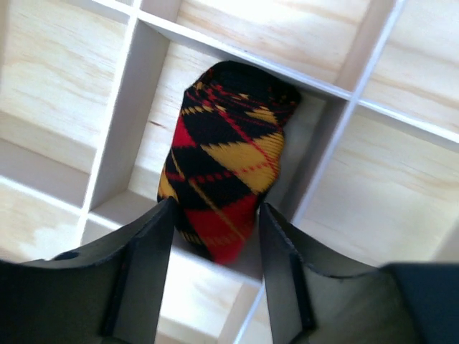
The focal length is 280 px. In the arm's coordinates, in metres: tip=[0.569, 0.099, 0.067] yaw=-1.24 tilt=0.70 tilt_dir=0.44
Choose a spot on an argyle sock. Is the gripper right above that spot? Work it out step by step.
Argyle sock: at (220, 168)
Where the gripper would land: (217, 207)
Offset right in the picture ≈ 0.004 m
Offset up in the picture ≈ 0.023 m
Picture right, in the arm's axes = (cos(yaw), sin(yaw)) = (cos(-1.24), sin(-1.24)) = (0.325, -0.946)
Picture up, in the arm's axes = (-sin(yaw), cos(yaw)) = (0.946, 0.325)
Move = offset right × picture right + offset up × picture up = 0.004 × (0.325, -0.946) + 0.023 × (0.946, 0.325) = (0.023, 0.004) m
New position = tip + move = (0.569, 0.099) + (0.023, 0.004) = (0.592, 0.103) m
Length of the move = √(0.023² + 0.004²) = 0.023 m
Lined up (within 0.02 m)? 0.023 ≥ 0.02, so no
